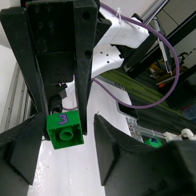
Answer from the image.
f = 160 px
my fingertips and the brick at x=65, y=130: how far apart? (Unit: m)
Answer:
0.012 m
